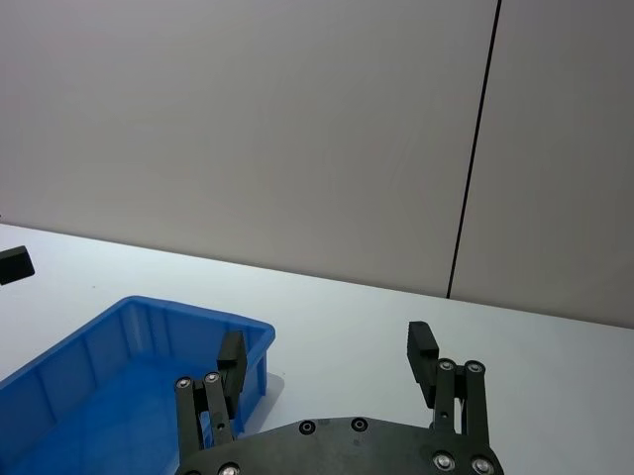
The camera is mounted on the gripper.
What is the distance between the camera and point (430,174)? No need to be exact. Approximately 51 cm
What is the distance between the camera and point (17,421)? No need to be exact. Approximately 31 cm
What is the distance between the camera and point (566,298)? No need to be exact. Approximately 51 cm
